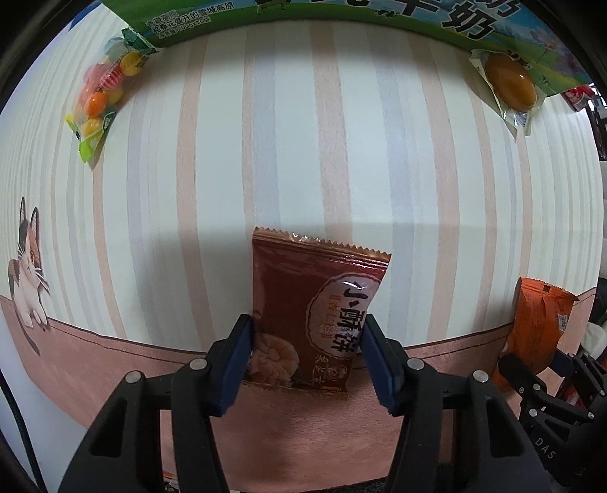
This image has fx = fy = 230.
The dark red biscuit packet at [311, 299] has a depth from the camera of 11 cm.
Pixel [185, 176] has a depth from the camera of 11 cm.
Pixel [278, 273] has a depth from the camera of 11 cm.
